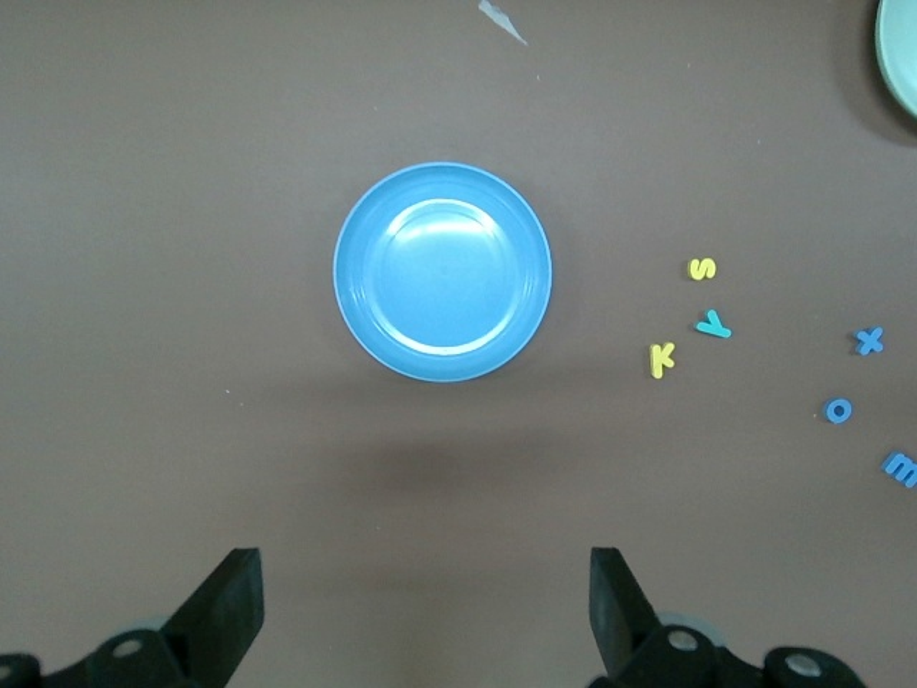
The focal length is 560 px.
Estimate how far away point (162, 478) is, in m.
0.552
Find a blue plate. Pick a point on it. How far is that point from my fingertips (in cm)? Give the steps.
Where the fingertips would meet: at (428, 560), depth ≈ 16.4 cm
Blue plate: at (444, 254), depth ≈ 51.7 cm
Forward = object depth − fingertip depth = 51.7 − 16.4 = 35.3 cm
Right of the fingertips ≈ -0.7 cm
Down from the fingertips ≈ -15.1 cm
Total distance = √(forward² + right² + down²) = √(35.3² + (-0.7)² + (-15.1)²) = 38.4 cm
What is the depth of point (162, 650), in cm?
10.3
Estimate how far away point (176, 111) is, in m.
0.499
